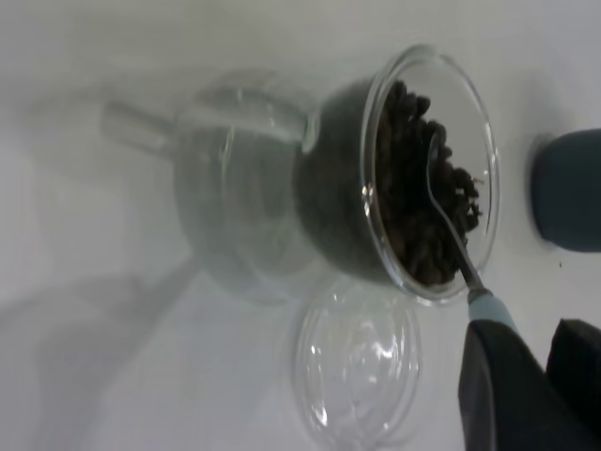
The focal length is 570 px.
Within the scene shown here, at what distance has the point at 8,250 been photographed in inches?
6.96

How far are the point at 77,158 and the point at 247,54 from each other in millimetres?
94

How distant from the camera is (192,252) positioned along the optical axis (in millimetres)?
224

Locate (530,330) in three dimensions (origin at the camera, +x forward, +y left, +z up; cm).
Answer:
(11.9, -4.6, -2.0)

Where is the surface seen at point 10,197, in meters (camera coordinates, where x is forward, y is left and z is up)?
(0.178, 0.091, 0.011)

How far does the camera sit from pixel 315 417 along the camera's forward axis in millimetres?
266

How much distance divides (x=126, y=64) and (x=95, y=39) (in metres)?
0.01

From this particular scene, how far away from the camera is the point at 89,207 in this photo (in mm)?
196

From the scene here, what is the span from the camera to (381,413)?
0.30 meters

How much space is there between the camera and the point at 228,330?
0.23m

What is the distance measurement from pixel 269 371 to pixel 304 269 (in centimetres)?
4.9

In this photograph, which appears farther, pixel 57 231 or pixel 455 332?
pixel 455 332

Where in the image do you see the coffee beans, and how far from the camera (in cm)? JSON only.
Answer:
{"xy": [413, 187], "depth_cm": 19.8}

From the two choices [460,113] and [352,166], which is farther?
[460,113]

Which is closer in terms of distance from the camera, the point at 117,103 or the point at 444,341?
the point at 117,103

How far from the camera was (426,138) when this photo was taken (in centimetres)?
20.5

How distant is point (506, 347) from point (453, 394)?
259 millimetres

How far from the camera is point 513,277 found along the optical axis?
420mm
